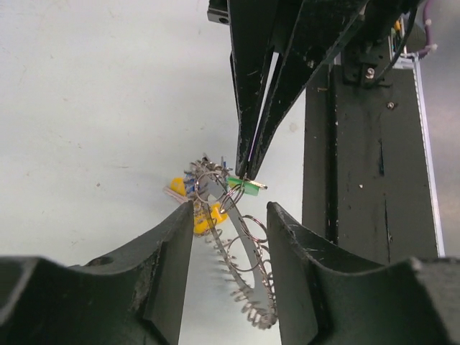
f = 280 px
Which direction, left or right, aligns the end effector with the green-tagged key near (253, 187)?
Right.
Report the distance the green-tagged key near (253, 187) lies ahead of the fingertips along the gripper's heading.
2.5 centimetres.
